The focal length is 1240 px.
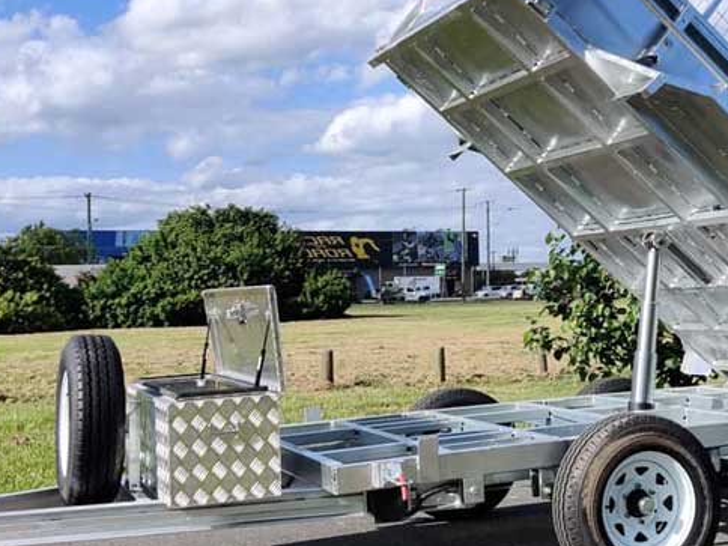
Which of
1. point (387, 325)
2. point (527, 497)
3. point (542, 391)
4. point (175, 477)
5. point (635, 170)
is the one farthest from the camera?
point (387, 325)

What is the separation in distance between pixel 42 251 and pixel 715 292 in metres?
41.3

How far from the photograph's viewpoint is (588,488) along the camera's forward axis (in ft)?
19.0

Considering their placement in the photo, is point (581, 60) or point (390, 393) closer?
point (581, 60)

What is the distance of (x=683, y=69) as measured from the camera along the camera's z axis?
601cm

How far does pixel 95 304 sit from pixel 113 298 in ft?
2.64

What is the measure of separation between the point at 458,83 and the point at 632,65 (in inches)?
59.5

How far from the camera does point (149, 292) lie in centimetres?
4095

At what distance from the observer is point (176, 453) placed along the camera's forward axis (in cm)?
566

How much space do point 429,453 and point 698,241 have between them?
231cm

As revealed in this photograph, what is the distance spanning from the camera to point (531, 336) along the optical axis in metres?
14.6

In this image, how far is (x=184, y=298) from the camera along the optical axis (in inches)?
1600

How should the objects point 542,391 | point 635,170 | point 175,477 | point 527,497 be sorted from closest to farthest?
point 175,477
point 635,170
point 527,497
point 542,391

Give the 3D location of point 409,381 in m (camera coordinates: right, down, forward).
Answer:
(0.71, 1.65, 19.12)

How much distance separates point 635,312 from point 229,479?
7.90 m

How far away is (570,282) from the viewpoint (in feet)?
44.4

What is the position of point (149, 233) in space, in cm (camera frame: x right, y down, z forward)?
(-721, -136, 4300)

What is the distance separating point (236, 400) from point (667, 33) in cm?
274

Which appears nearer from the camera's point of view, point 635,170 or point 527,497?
point 635,170

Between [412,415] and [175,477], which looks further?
[412,415]

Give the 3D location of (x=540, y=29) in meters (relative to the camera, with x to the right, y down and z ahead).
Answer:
(0.86, -1.19, 5.98)

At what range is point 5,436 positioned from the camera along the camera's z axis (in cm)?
1247

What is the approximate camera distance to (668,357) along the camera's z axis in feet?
42.1
